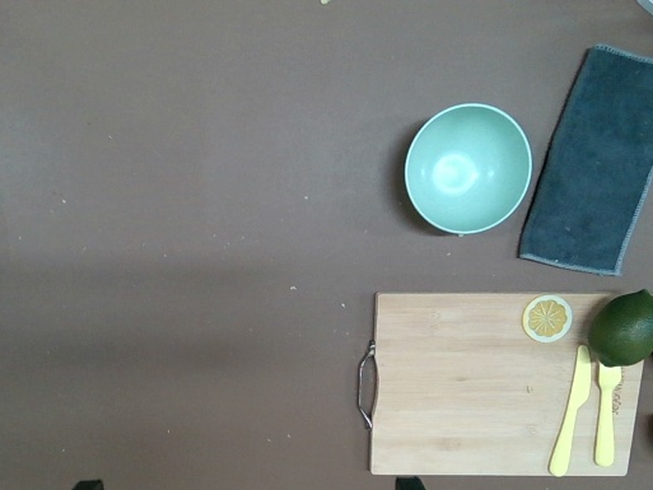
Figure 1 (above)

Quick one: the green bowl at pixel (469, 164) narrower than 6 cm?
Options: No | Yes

No

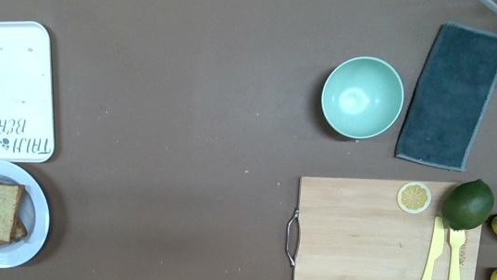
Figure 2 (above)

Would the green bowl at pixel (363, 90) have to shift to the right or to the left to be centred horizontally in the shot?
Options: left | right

left

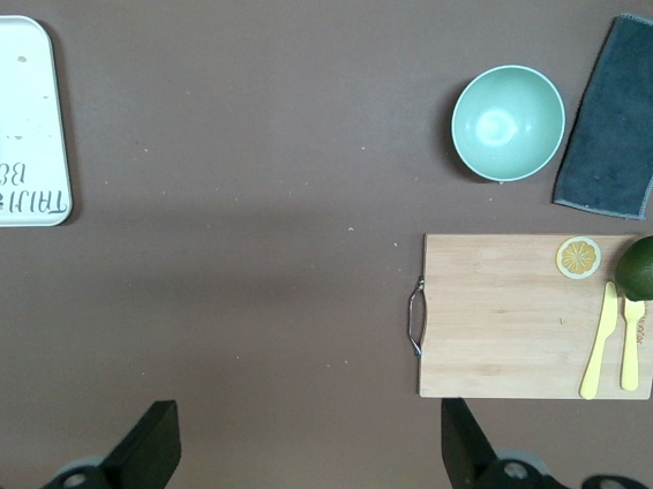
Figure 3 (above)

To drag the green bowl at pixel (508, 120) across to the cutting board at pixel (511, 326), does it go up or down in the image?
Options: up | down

down

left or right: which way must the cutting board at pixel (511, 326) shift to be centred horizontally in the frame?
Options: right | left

left

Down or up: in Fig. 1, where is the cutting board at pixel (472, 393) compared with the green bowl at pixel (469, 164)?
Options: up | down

down

